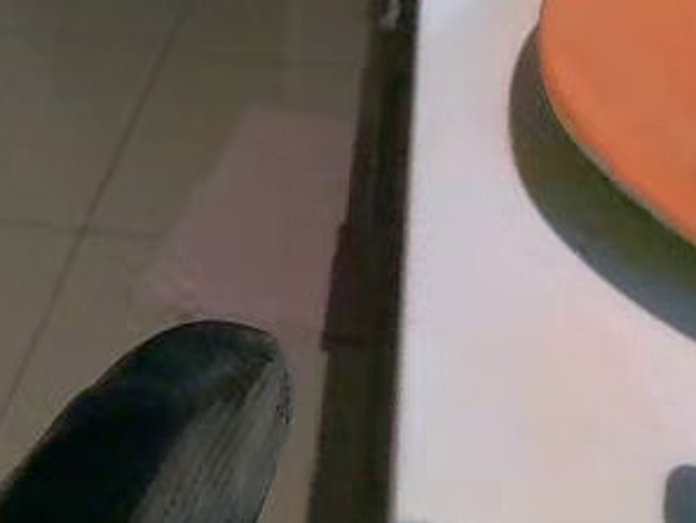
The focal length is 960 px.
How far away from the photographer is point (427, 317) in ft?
0.598

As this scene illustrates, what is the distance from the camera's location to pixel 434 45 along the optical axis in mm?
271

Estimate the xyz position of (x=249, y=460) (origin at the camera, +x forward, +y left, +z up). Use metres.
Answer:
(0.094, 0.009, -0.019)

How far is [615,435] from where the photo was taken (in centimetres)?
15.8

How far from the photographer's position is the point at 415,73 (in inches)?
10.28

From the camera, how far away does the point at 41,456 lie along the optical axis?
76 mm

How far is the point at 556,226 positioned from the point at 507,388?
0.050m

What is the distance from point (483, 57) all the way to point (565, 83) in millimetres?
64

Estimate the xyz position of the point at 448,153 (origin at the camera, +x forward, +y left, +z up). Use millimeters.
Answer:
(226, -24, 25)

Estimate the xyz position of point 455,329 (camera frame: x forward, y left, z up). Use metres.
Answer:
(0.179, -0.021, -0.013)

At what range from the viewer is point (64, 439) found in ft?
0.254

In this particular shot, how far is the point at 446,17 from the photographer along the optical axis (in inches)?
11.30

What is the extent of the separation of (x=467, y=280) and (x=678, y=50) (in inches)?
3.92

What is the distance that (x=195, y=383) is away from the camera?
0.281 ft

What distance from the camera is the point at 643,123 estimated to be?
207mm
